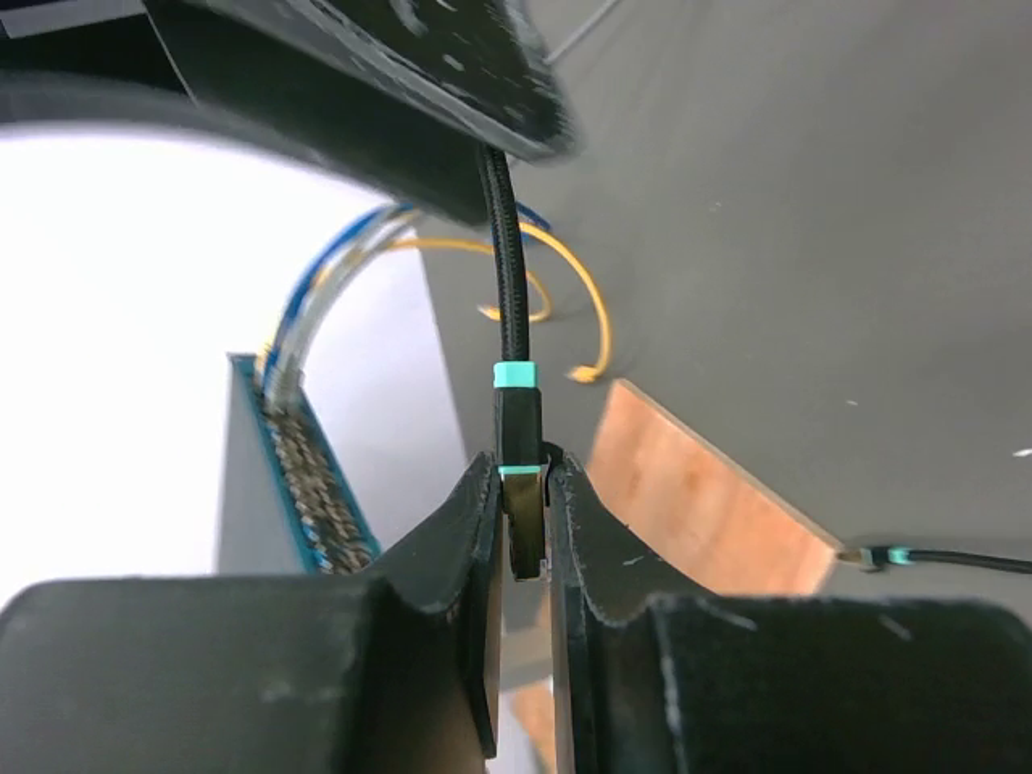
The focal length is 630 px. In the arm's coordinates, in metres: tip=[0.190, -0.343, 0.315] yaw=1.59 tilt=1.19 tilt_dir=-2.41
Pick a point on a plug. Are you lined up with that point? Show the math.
Plug: pixel (520, 486)
Spot straight below the gripper: right of the image
Error right in the image ≈ 0.020 m, ignoring height (the point only appears left of the landing spot because of the viewpoint)
Error up in the image ≈ 0.002 m
Image right, in the arm's axes = (cos(yaw), sin(yaw)) = (cos(1.59), sin(1.59)) = (-0.019, 1.000)
Image up, in the arm's axes = (-sin(yaw), cos(yaw)) = (-1.000, -0.019)
Move = error right · image right + error up · image up = 0.020 · (-0.019, 1.000) + 0.002 · (-1.000, -0.019) = (-0.002, 0.020) m
Goal = tip + move = (0.190, -0.343) + (-0.002, 0.020) = (0.188, -0.323) m
Distance to move = √((-0.002)² + 0.020²) = 0.02010 m
Lined up (within 0.02 m)? 0.02010 ≥ 0.02, so no
